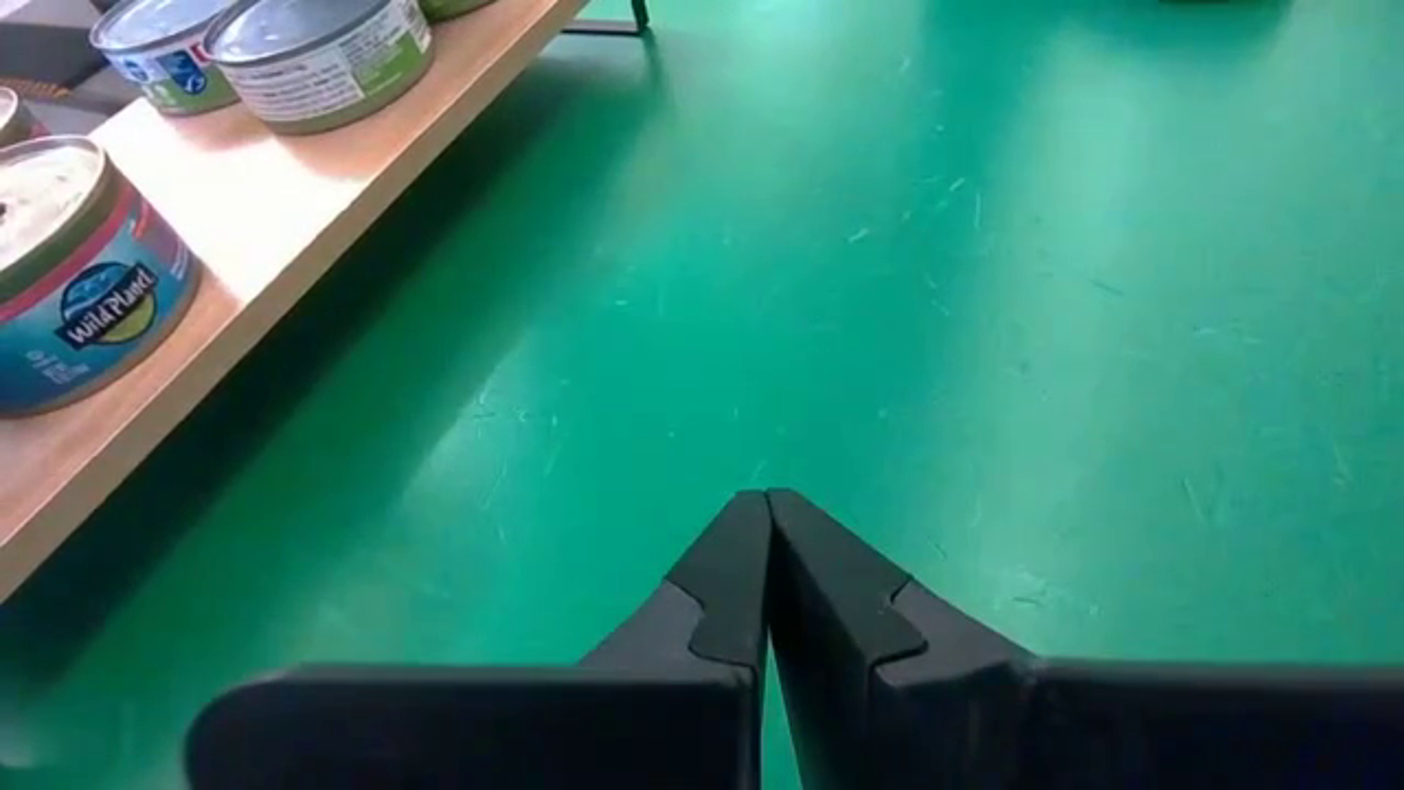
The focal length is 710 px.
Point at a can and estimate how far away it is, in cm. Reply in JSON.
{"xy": [99, 271], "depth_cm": 20.4}
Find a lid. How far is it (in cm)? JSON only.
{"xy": [246, 36], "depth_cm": 27.6}
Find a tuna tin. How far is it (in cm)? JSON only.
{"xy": [178, 84], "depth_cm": 31.0}
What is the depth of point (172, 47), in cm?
29.9
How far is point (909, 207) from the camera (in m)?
0.256
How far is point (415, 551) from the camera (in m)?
0.212
